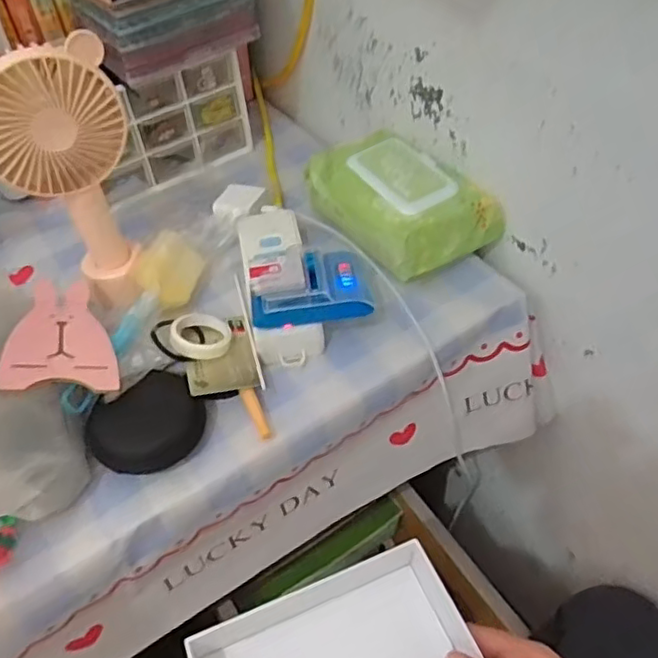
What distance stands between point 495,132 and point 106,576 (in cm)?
43.4

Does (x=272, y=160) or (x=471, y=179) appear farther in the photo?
(x=272, y=160)

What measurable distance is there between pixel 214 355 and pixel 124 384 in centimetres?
6.9

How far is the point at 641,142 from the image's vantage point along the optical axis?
15.93 inches

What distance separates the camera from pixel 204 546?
1.577 ft

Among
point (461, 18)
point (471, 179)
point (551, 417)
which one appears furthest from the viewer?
point (551, 417)

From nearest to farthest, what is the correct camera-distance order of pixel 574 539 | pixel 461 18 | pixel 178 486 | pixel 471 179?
pixel 178 486
pixel 461 18
pixel 471 179
pixel 574 539

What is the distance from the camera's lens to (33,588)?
391 mm

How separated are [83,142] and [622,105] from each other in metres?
0.371

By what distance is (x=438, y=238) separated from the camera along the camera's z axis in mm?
507

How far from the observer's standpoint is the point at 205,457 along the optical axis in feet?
1.438

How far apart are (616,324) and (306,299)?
0.795 feet

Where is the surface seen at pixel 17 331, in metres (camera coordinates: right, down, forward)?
(-0.219, 0.002, 0.439)

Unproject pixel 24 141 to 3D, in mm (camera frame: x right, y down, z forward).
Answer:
(-211, -130, 433)

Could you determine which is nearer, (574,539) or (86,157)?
(86,157)

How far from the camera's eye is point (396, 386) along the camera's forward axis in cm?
48.9

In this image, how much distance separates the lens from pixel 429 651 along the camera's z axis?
36.0cm

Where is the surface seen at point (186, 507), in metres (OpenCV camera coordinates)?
(-0.096, 0.121, 0.422)

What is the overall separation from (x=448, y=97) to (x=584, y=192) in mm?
148

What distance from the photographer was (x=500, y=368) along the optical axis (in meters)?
0.545

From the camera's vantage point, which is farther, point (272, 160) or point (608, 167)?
point (272, 160)

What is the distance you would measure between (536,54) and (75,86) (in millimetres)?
320

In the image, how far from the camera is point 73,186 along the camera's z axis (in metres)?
0.473
